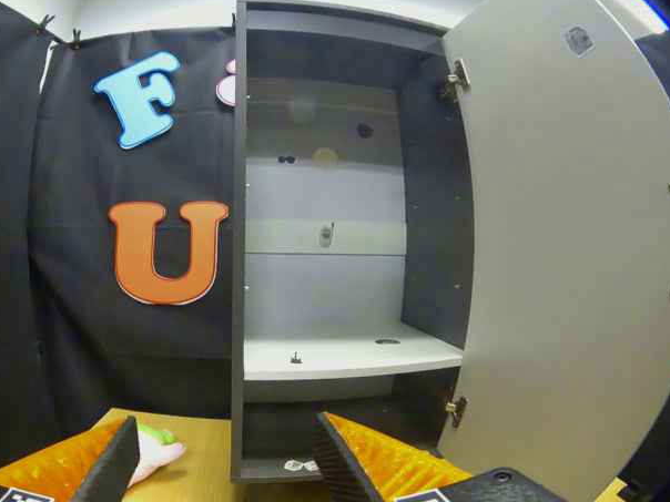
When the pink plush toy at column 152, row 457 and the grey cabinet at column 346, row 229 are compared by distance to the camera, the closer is the pink plush toy.
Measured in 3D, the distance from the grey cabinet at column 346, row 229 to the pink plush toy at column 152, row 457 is 63.6 cm.
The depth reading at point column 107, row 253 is 76.6 cm.
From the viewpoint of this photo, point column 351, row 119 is 77.2 cm away.
